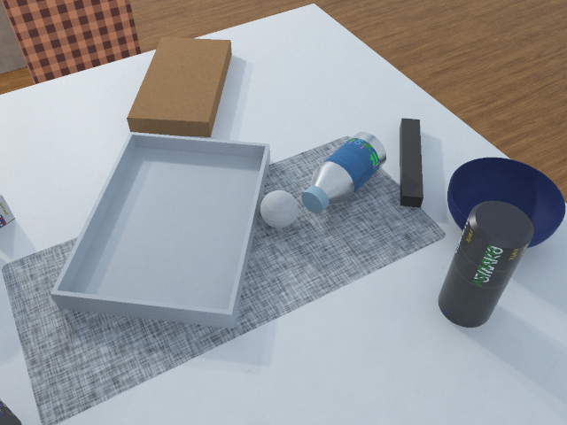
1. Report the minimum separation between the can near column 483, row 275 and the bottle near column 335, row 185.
0.144 m
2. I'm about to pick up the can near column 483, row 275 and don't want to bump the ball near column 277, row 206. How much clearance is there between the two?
0.173 m
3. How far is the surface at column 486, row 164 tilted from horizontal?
84 deg
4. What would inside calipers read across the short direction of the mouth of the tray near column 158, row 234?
0.172 m
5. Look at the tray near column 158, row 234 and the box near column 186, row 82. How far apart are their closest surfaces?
0.027 m
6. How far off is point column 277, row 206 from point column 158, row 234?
0.139 m
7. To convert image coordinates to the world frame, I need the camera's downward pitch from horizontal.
48 deg
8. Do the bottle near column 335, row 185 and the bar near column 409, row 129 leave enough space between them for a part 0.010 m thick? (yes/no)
Yes
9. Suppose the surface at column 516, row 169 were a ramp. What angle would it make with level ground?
83 deg
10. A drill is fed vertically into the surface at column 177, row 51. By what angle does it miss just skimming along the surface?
90 deg
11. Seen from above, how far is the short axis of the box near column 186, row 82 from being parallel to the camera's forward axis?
85 deg
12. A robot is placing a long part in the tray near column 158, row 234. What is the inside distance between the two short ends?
0.239 m
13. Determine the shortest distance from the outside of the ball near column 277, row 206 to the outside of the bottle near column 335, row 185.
0.008 m
